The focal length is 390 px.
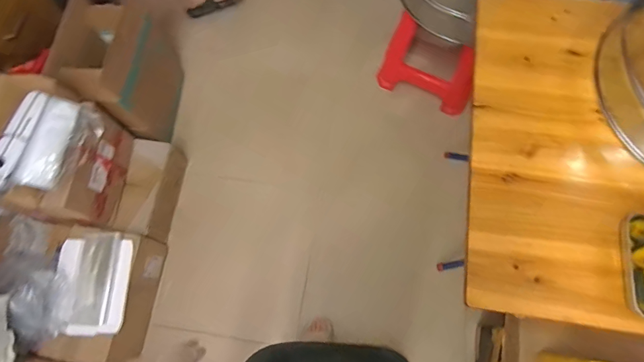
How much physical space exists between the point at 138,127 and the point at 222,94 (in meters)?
0.48

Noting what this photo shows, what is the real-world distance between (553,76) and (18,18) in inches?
58.97

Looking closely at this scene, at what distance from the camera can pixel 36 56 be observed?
4.165ft

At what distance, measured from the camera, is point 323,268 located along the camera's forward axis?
1463mm

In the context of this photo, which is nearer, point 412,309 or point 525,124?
point 525,124

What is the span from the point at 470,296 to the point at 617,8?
0.74 meters

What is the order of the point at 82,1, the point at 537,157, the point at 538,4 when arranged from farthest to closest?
1. the point at 82,1
2. the point at 538,4
3. the point at 537,157

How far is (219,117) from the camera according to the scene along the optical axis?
1744 millimetres

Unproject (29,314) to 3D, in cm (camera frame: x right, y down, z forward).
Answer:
(-83.4, 38.0, 111.4)

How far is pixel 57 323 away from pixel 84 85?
2.352 feet

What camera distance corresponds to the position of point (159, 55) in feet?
4.30

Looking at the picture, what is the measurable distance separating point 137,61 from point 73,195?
46.4 centimetres

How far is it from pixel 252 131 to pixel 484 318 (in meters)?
1.13

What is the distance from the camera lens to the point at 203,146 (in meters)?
1.70

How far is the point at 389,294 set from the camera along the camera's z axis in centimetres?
147.1

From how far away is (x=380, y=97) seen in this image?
1.65 meters

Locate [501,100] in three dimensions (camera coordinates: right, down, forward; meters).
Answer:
(0.395, -0.177, 0.859)

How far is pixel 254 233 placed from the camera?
1.52 meters

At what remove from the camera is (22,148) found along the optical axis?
110.4cm

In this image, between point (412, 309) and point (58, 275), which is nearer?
point (58, 275)

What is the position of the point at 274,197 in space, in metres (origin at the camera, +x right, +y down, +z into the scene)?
(-0.190, 0.067, 1.548)

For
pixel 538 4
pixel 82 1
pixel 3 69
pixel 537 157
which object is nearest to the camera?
pixel 537 157

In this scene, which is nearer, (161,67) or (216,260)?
(161,67)
